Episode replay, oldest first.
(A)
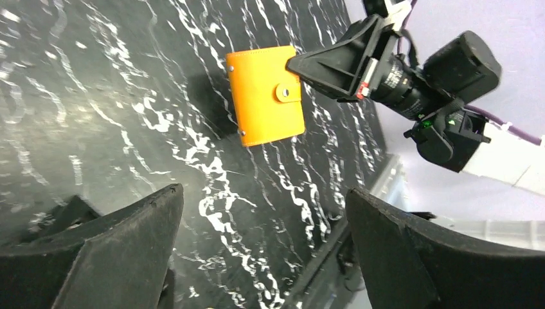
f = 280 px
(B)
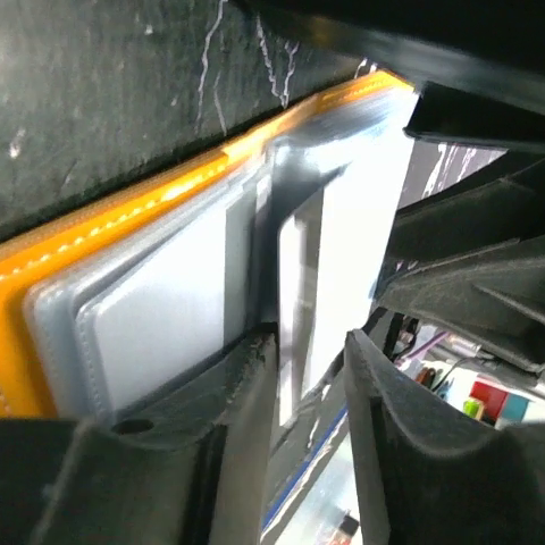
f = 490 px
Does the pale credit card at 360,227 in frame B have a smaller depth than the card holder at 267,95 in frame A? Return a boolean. true
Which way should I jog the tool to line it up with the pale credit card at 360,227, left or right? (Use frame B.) right
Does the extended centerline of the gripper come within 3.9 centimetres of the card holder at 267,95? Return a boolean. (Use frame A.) false
